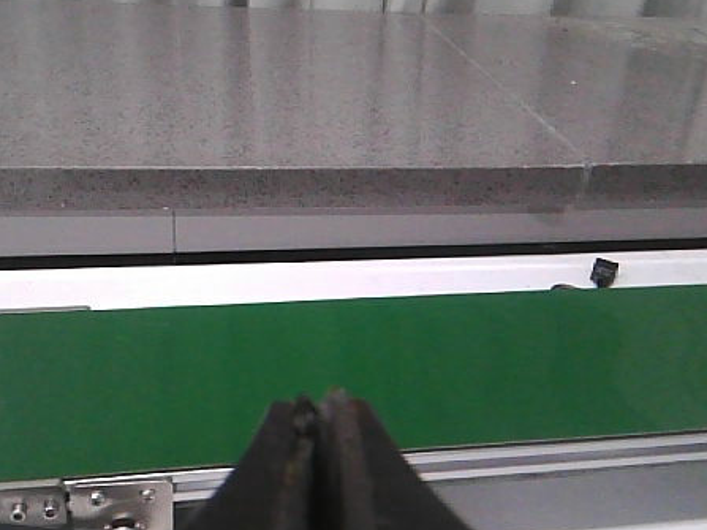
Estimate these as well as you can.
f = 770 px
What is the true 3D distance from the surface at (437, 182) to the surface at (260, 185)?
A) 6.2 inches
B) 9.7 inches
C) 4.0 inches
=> A
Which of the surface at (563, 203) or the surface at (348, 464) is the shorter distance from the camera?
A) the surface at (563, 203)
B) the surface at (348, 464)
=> B
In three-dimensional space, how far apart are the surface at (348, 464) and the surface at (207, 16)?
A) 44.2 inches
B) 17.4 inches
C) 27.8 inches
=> A
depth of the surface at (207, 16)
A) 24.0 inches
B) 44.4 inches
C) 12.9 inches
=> B
